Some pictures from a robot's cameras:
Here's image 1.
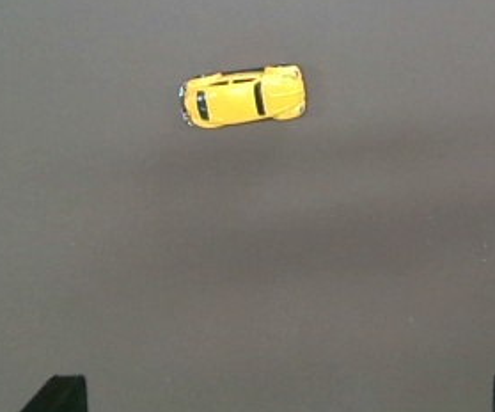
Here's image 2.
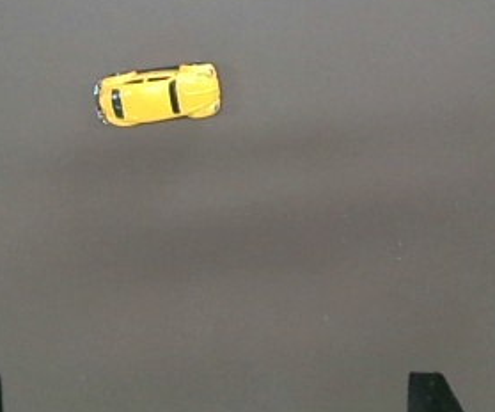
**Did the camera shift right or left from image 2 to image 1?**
left

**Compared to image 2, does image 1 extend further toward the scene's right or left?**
left

